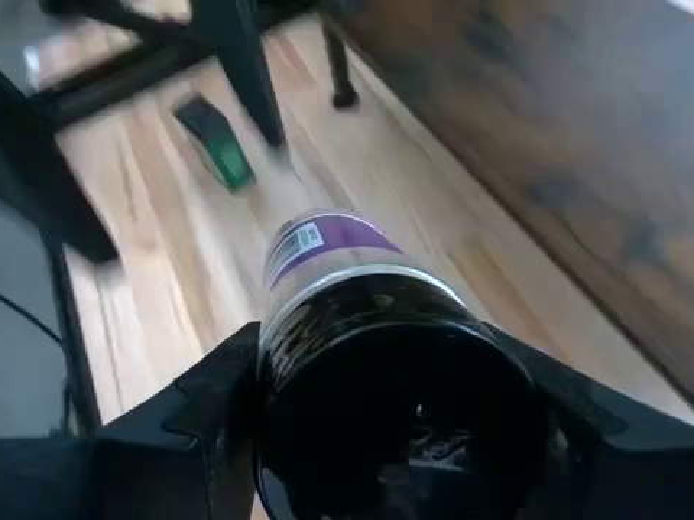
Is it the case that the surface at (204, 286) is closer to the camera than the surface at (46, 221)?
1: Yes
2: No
2
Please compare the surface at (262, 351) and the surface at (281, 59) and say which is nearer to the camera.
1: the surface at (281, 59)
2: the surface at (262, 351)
2
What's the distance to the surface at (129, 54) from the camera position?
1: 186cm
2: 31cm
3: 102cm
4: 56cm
4
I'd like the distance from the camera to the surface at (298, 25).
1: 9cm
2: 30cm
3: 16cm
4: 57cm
4
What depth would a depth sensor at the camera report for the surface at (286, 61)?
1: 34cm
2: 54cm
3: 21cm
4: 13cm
2
